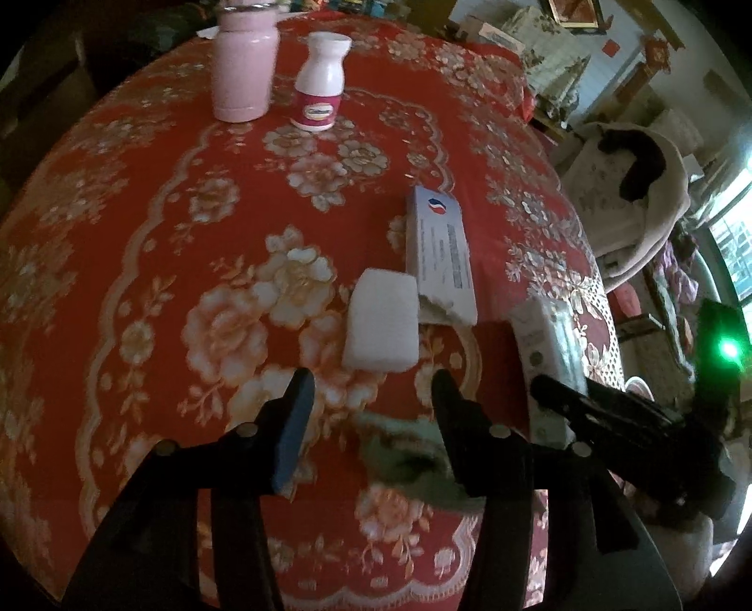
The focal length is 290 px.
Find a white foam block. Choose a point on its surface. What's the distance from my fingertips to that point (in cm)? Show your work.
Where the fingertips would meet: at (371, 382), depth ≈ 13.1 cm
White foam block: at (383, 326), depth ≈ 16.2 cm
Forward = object depth − fingertip depth = 16.2 − 13.1 = 3.1 cm
Right of the fingertips ≈ 0.6 cm
Down from the fingertips ≈ -2.4 cm
Distance = √(forward² + right² + down²) = √(3.1² + 0.6² + (-2.4)²) = 4.0 cm
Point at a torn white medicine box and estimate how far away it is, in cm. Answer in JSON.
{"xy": [439, 254], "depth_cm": 21.0}
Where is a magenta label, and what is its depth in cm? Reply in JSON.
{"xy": [317, 110], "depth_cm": 23.8}
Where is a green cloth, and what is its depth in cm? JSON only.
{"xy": [413, 459], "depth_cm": 12.8}
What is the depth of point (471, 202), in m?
0.284
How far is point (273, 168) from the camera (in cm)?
22.7
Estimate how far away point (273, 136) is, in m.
0.246
